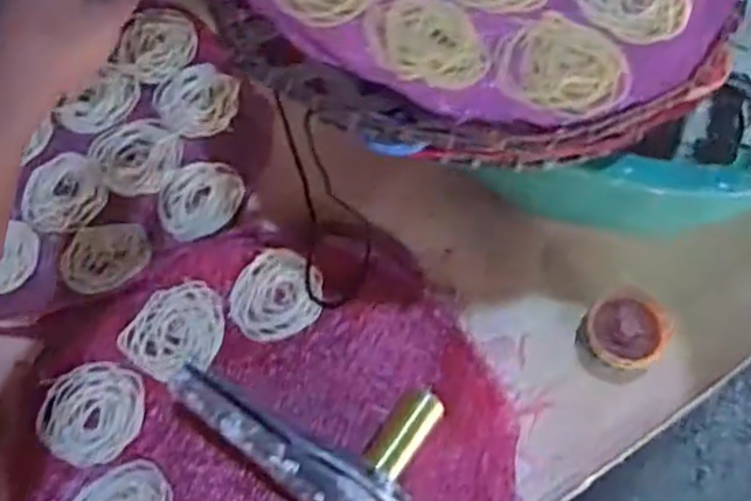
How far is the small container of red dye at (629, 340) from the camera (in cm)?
65.1
